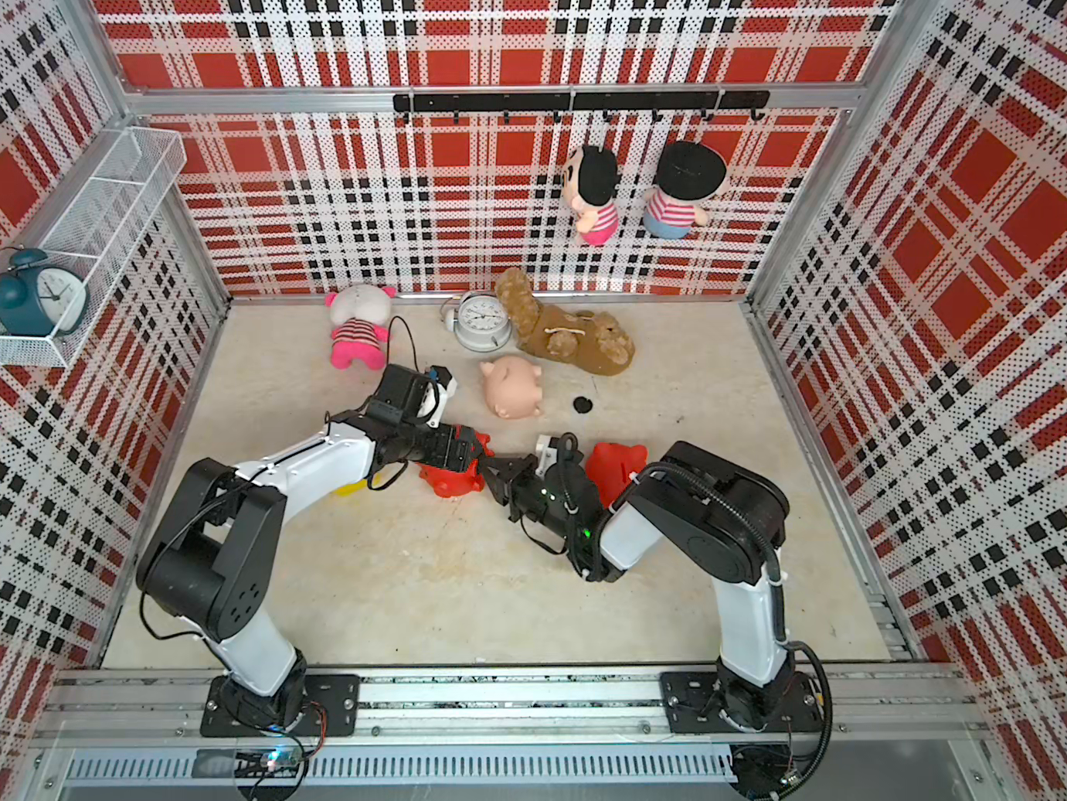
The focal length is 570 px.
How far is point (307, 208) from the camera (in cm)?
110.7
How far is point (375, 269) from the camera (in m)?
1.256
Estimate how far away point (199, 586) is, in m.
0.462
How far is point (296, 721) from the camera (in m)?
0.729
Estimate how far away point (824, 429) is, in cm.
106.7
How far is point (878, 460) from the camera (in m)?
0.924
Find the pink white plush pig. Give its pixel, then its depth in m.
(358, 335), 1.078 m
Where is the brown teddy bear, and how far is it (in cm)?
(588, 341), 104.1 cm
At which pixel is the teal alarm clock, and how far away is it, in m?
(27, 298), 0.622 m
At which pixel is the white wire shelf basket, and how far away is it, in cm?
(44, 294), 64.8 cm
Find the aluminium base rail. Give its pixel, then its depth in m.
(412, 721), 0.743 m
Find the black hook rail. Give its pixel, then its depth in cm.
(700, 103), 90.8 cm
